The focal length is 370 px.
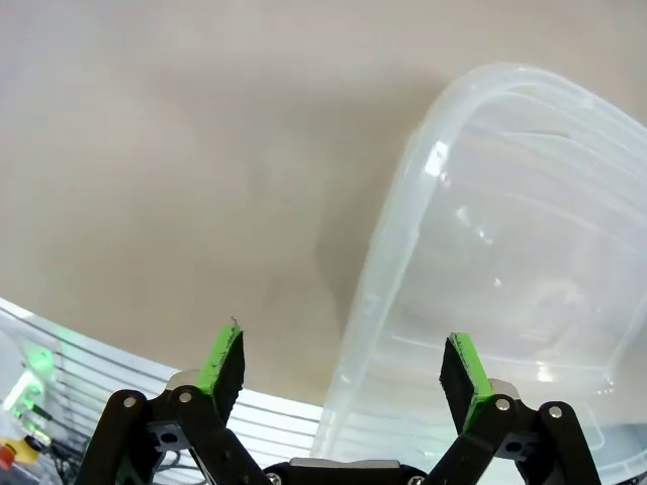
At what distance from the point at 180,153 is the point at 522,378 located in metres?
0.293

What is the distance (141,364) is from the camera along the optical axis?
404mm

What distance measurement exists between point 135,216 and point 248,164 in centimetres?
7.8

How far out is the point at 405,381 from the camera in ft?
0.803

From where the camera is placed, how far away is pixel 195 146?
0.625 ft

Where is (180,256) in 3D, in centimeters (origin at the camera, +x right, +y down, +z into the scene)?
(-8.7, 0.5, 21.2)

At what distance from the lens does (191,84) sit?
0.586ft

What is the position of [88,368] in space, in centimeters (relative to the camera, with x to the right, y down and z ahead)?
(-32.1, 16.5, 41.1)

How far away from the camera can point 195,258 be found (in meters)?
0.213

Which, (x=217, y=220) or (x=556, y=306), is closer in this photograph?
(x=217, y=220)

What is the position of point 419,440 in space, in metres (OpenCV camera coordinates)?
(0.077, 0.155, 0.262)

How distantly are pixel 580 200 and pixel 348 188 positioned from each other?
160 millimetres

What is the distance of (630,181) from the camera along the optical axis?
0.199 m

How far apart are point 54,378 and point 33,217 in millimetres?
362

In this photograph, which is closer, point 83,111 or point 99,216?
point 83,111

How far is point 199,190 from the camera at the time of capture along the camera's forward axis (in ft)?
0.653

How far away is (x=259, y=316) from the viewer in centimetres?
22.7

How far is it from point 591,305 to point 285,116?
26.3 cm

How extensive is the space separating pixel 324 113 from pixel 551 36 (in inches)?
6.05

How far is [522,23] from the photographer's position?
0.546 ft

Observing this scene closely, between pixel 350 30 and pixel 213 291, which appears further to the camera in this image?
pixel 213 291
